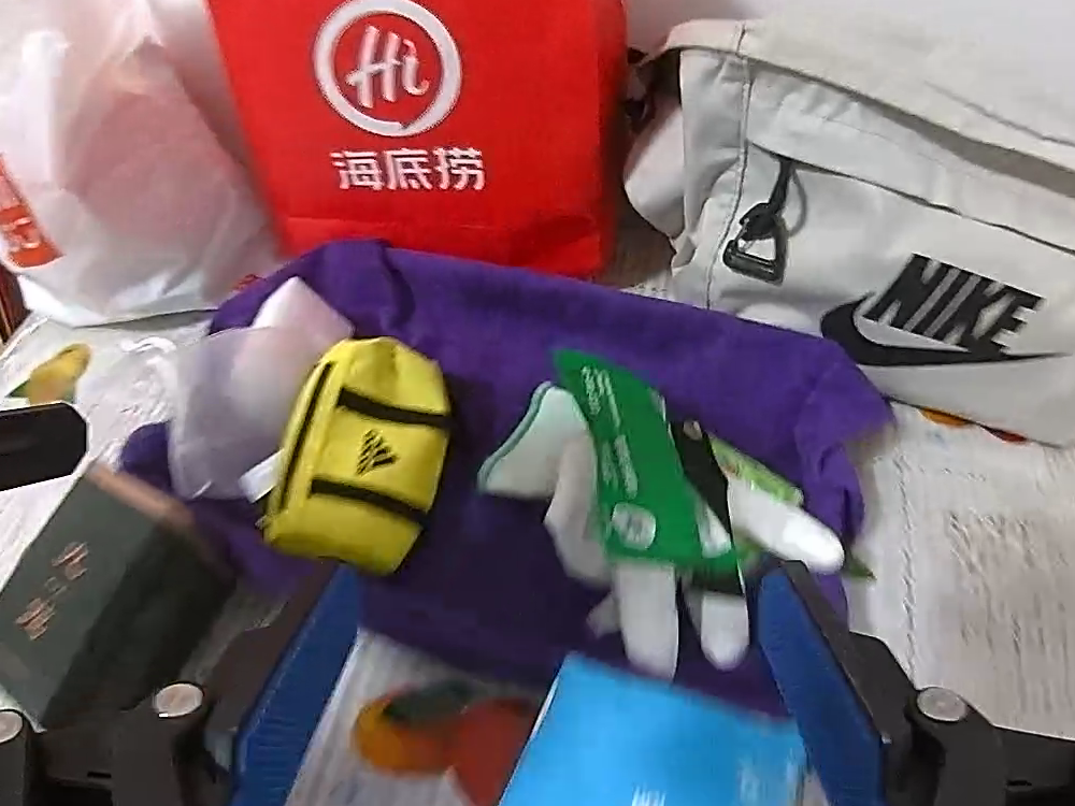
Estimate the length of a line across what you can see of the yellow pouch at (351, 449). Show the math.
True size ~ 7.5 cm
Opposite edges: (285, 432), (441, 472)
Size in pixels = sqrt((441 - 285)**2 + (472 - 432)**2) = 161 px
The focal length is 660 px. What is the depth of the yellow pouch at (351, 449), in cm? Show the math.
Depth = focal length * true size / size in pixels = 660 * 7.5 / 161 = 30.7 cm
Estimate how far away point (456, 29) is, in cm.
29.6
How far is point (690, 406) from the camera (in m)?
0.345
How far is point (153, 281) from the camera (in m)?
0.383
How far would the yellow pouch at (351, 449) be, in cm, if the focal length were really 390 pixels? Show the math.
Depth = focal length * true size / size in pixels = 390 * 7.5 / 161 = 18.2 cm
